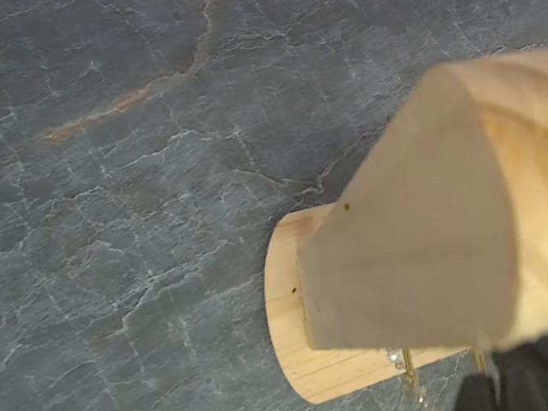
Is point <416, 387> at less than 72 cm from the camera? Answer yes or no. Yes.
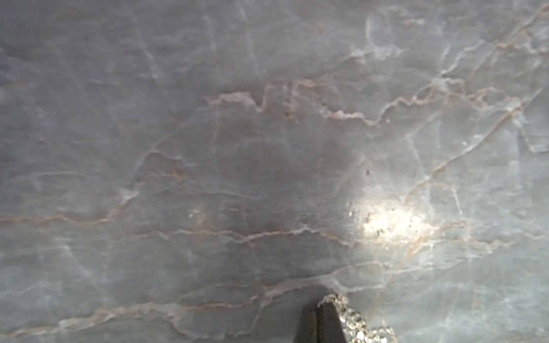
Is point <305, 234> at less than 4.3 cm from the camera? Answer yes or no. No.
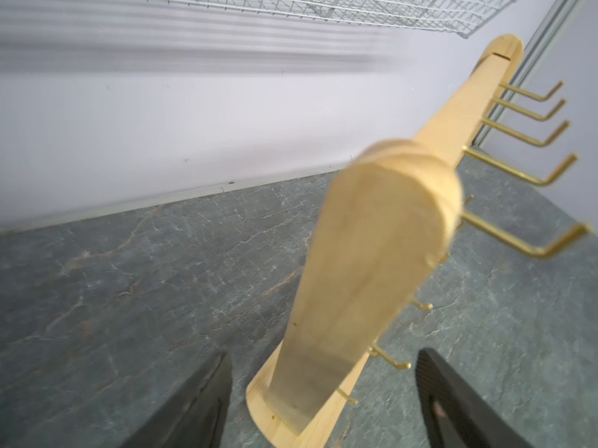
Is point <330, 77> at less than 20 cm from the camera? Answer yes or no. No.
